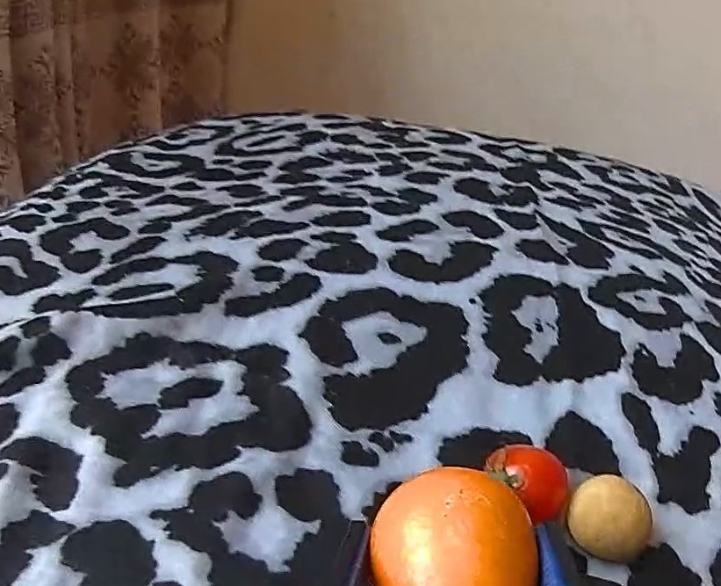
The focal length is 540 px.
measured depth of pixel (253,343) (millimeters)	219
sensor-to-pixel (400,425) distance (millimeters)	186
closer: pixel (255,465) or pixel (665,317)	pixel (255,465)
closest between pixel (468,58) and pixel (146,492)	pixel (146,492)
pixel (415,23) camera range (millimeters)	1019
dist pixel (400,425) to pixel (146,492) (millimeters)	91
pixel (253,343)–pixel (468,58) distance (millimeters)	983
